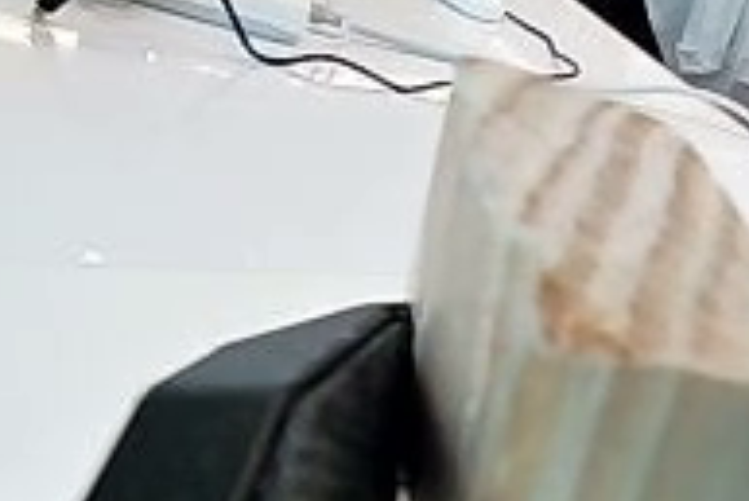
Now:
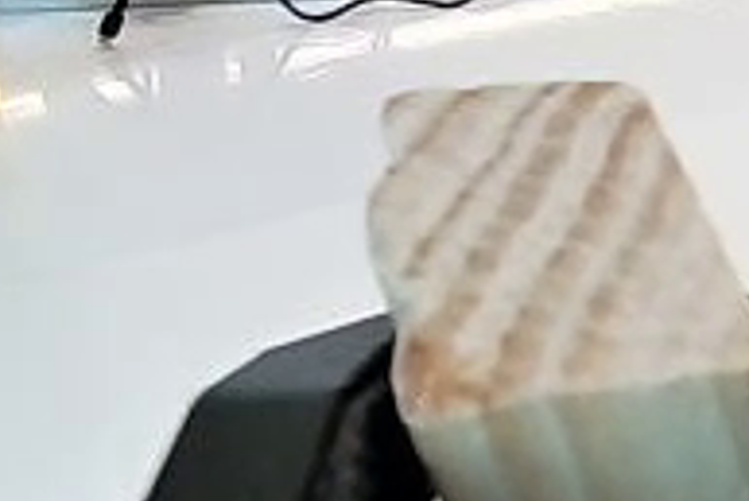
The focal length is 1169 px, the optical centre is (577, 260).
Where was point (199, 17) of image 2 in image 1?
[147, 20]
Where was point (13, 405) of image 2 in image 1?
out of view
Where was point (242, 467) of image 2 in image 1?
on the gripper
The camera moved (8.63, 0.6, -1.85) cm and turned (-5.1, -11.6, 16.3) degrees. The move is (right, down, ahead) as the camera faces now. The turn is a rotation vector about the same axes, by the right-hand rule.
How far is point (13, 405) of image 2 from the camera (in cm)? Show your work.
In image 1: out of view, so can't triangulate
Depth by eye ≈ 41.2 cm
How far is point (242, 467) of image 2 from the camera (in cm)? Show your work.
In image 1: it moves with the camera, so can't triangulate
Depth by eye ≈ 7.0 cm
